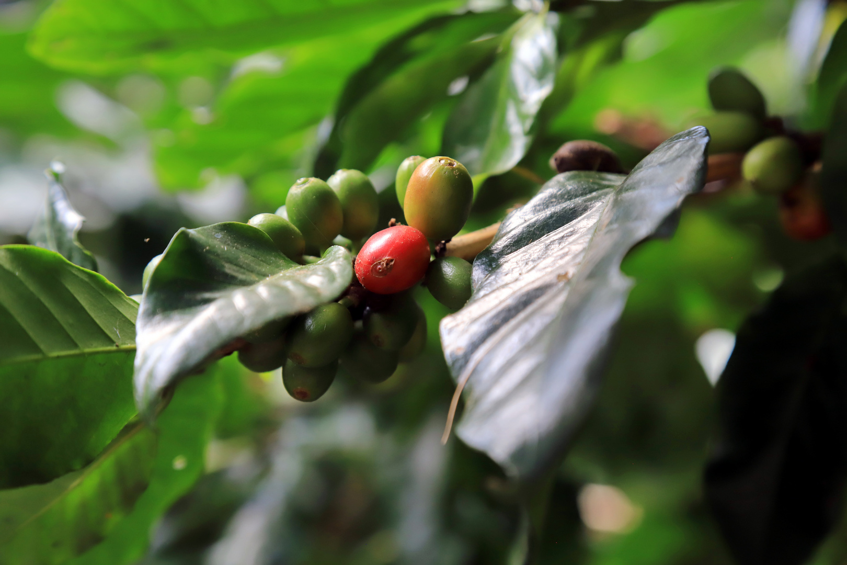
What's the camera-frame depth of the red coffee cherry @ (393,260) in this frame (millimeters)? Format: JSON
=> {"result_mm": 127}
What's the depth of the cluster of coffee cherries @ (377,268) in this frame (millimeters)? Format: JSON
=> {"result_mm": 127}
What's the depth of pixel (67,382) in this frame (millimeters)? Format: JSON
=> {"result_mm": 135}
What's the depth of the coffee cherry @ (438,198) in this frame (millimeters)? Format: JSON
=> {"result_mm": 135}
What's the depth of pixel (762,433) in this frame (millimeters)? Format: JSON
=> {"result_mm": 187}
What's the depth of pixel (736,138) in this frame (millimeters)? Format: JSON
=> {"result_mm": 182}
